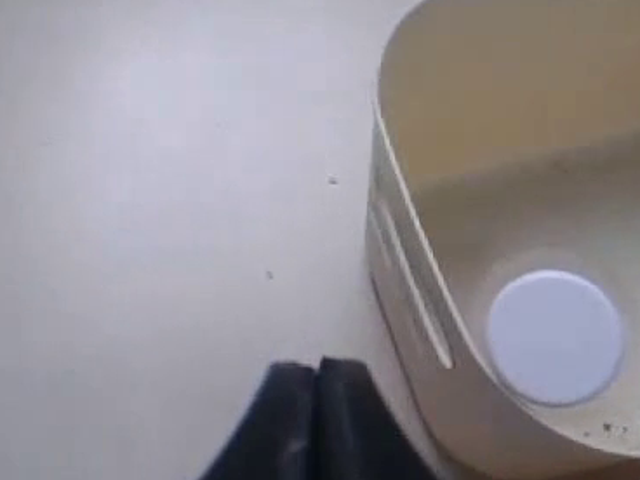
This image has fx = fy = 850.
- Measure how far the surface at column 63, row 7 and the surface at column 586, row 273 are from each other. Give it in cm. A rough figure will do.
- ~32 cm.
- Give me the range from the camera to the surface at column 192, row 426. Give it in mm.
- ~389 mm.
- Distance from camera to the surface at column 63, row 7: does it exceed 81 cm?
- No.
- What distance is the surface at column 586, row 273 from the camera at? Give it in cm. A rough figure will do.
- ~42 cm.
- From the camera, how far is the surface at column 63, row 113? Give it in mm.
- ~452 mm.
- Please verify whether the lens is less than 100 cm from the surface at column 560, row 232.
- Yes.
